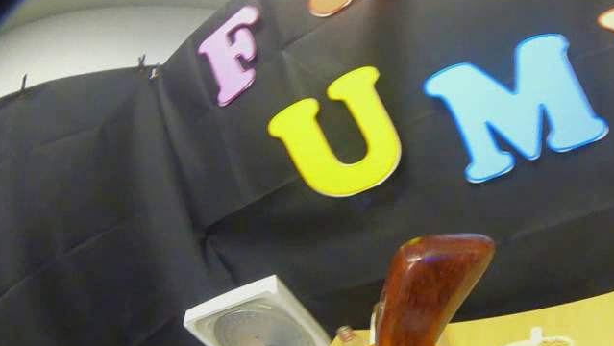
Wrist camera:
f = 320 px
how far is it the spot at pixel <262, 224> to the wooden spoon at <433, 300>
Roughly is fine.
86 centimetres
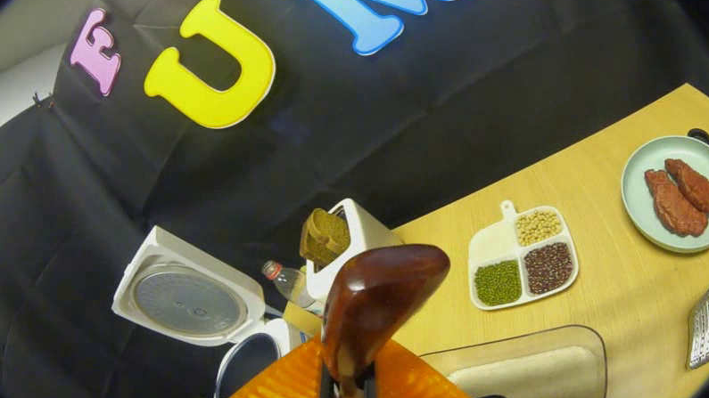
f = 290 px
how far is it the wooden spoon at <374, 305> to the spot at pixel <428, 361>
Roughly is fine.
35 centimetres
